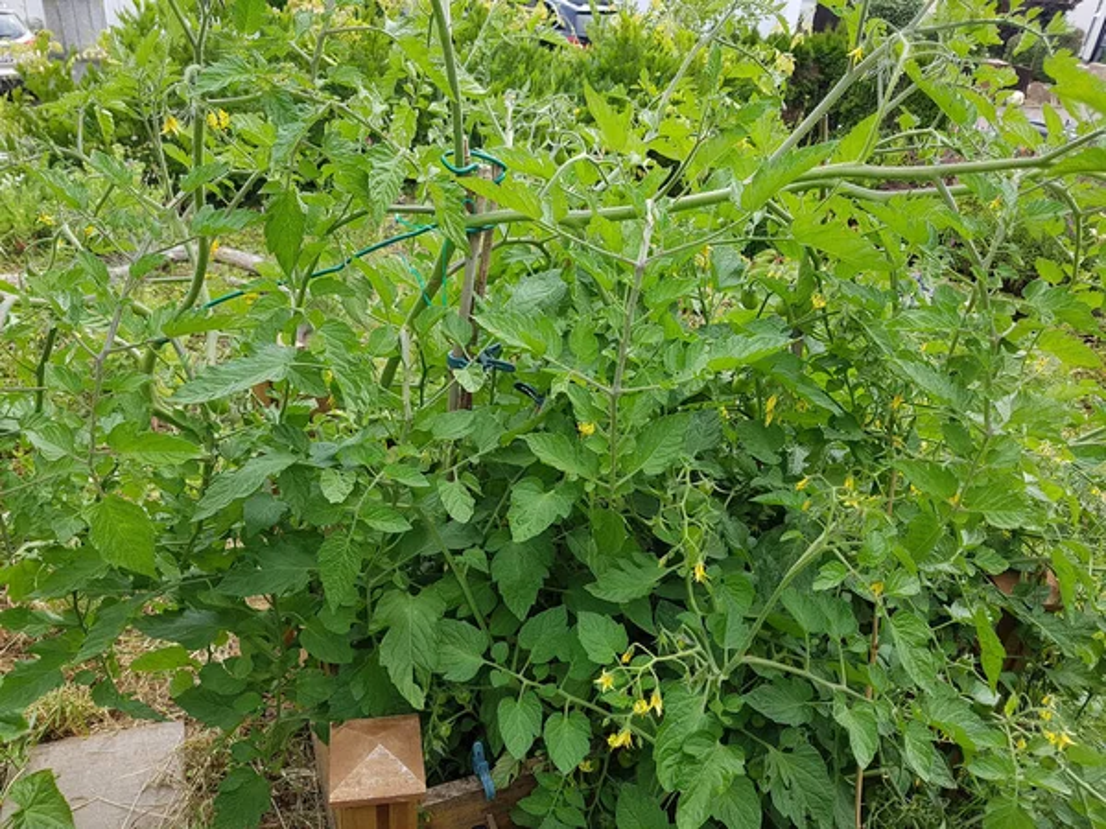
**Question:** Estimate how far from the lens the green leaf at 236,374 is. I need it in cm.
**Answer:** Close to 88.7 centimeters.

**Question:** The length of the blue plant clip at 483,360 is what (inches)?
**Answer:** close to 2.1 inches

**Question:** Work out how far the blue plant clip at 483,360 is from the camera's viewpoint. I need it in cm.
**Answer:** The blue plant clip at 483,360 sits about 102.2 centimeters away.

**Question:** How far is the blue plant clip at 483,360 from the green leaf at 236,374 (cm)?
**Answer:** About 21.3 centimeters, straight-line.

